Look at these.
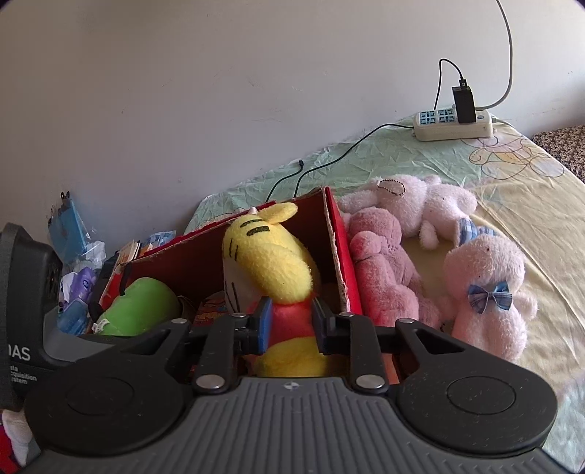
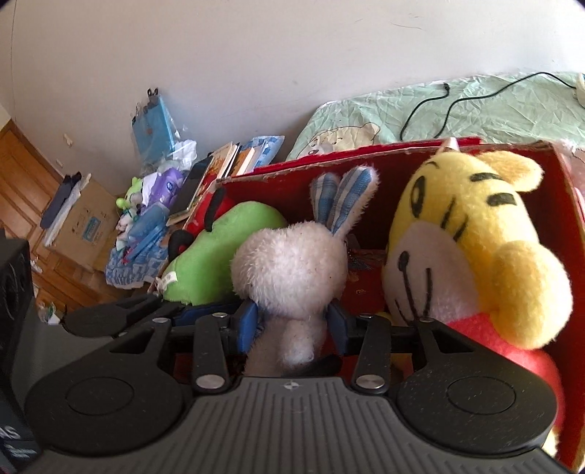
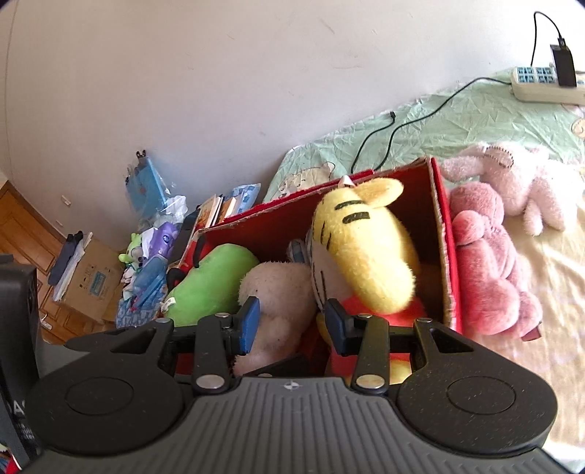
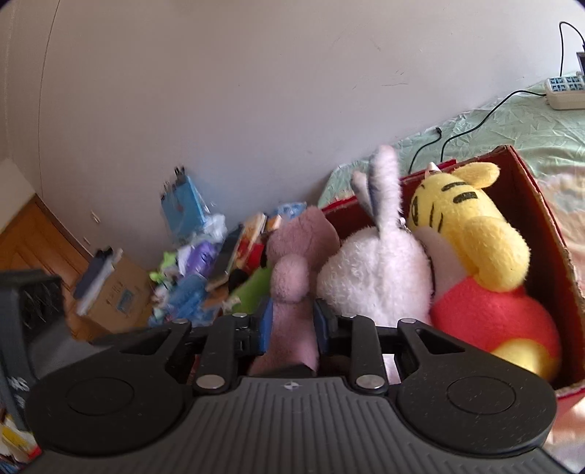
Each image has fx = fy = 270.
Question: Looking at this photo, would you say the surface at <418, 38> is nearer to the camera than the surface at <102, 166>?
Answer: yep

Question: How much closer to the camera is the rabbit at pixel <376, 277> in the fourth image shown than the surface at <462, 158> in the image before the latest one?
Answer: 10.1 cm

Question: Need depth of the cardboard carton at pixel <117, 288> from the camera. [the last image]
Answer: 103.6 cm

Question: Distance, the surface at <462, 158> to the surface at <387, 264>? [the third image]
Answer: 19.5 cm

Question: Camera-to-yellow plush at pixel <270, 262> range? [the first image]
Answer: 16.9 cm

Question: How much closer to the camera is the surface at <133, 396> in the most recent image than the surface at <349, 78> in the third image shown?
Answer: 46.8 cm

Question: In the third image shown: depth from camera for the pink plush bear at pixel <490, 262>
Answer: 16.3 cm

